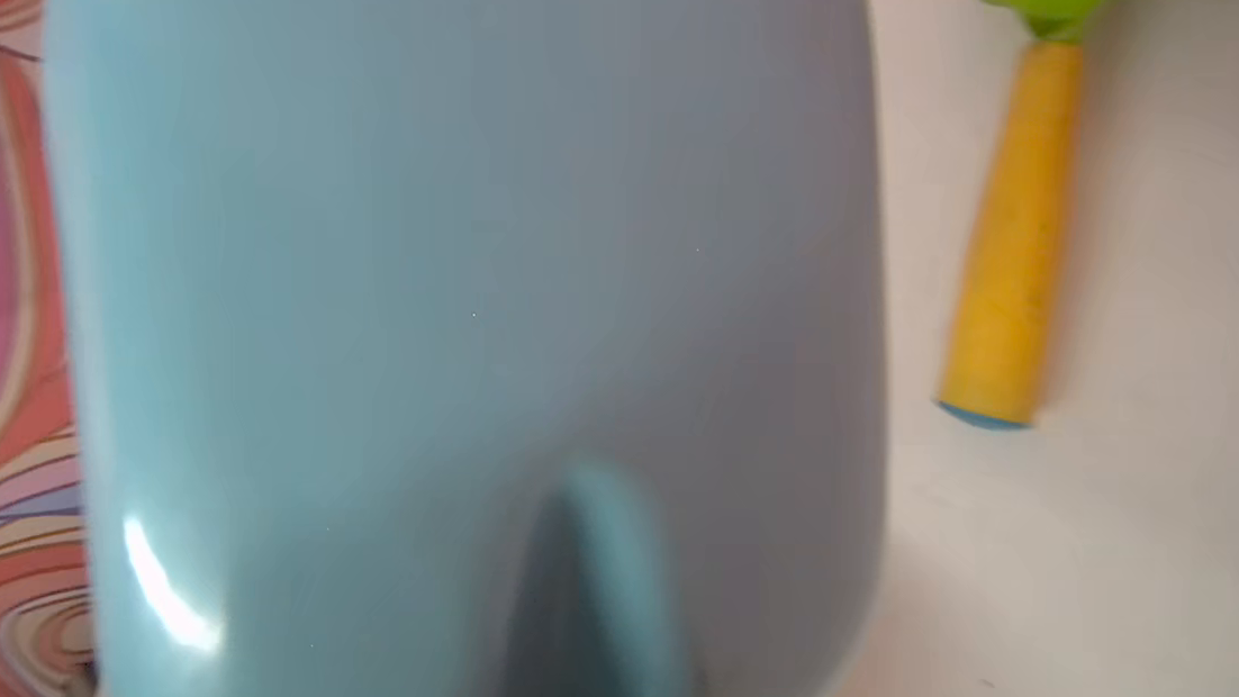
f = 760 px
- distance from camera to the yellow handle located at (1010,278)?
- around 21.2 cm
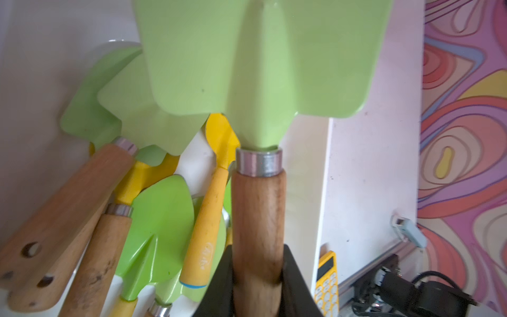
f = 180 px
- distance from camera to the shovel located at (264,61)?
- around 5.0 cm
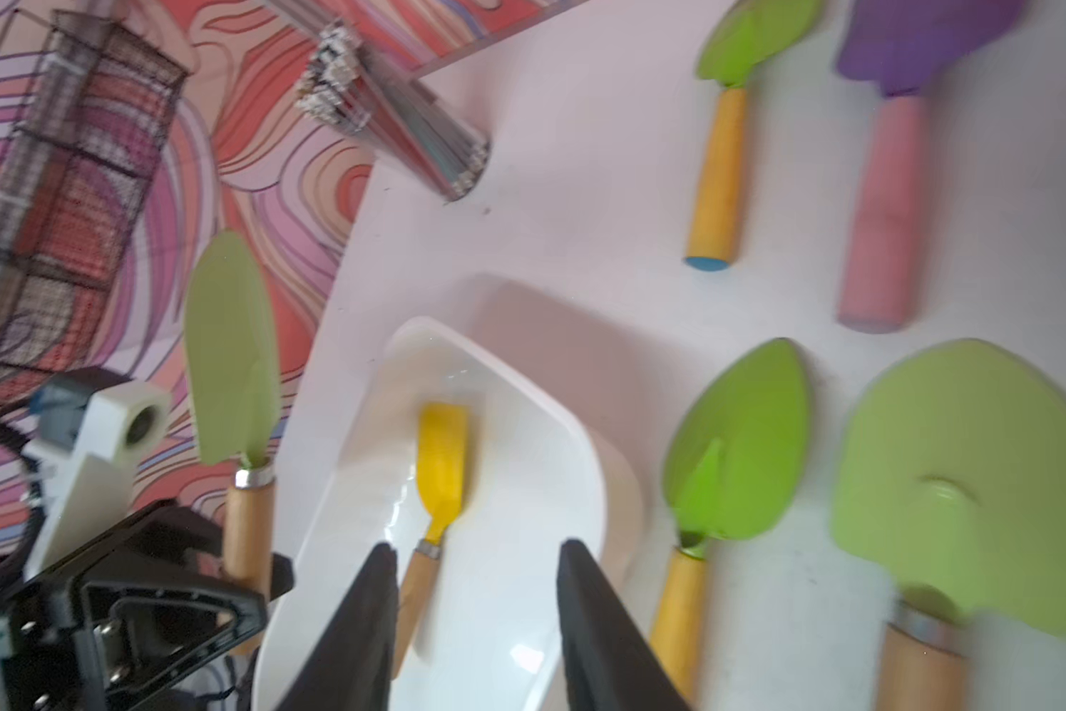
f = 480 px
- distance from camera to the lime shovel located at (776,12)?
- around 29.4 cm
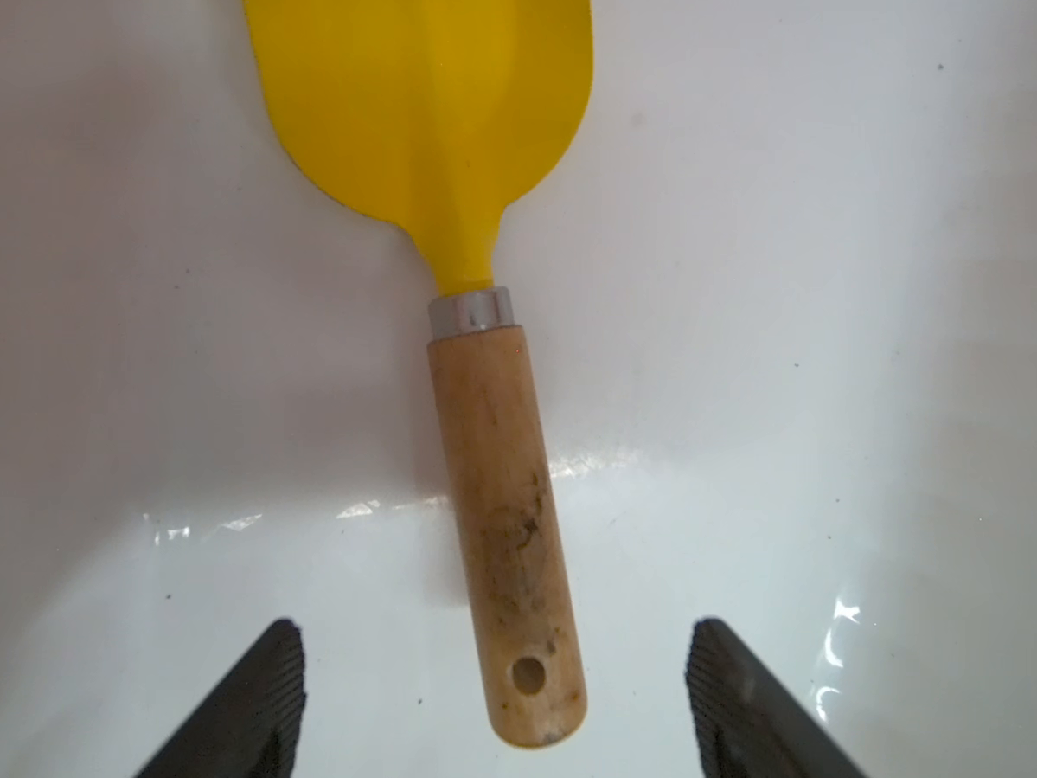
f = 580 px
- distance from camera to the handle located at (476,352)?
- around 11.9 cm
